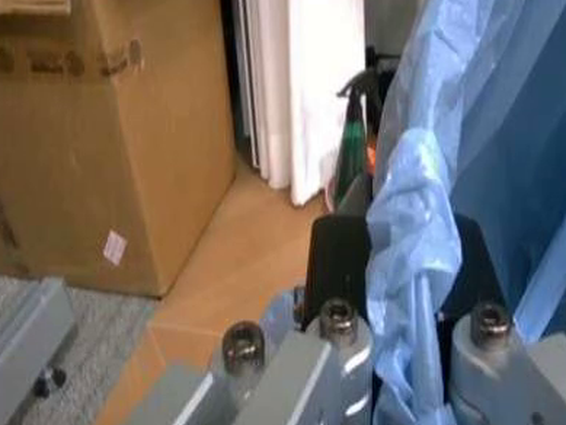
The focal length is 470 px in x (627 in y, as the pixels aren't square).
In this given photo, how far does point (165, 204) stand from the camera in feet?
2.637

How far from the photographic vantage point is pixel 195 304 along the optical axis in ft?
2.661

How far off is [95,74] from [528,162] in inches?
23.90

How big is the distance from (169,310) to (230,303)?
0.325 feet

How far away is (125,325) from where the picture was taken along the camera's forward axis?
2.622ft

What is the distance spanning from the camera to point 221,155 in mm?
974

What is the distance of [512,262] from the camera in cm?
21.9

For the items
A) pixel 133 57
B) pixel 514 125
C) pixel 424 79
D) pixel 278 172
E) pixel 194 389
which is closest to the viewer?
pixel 194 389

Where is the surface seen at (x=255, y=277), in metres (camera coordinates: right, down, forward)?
(-0.045, 0.084, 0.840)

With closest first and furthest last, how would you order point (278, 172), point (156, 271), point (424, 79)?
point (424, 79) < point (156, 271) < point (278, 172)

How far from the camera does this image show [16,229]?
840 millimetres

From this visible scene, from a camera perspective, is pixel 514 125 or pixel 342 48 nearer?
pixel 514 125

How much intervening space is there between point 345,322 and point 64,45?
2.186 ft

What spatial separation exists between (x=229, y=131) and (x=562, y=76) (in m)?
0.862

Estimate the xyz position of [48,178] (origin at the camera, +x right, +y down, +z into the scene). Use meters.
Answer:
(-0.351, -0.039, 0.770)

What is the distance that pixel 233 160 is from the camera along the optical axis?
1027 millimetres

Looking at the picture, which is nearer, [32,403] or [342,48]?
[32,403]

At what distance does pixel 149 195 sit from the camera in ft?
2.493

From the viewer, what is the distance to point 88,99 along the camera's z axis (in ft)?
2.265

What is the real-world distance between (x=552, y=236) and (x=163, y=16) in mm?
668

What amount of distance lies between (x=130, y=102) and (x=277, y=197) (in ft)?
1.218

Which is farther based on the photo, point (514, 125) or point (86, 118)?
point (86, 118)

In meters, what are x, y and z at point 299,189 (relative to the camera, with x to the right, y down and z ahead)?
(0.035, -0.033, 0.934)
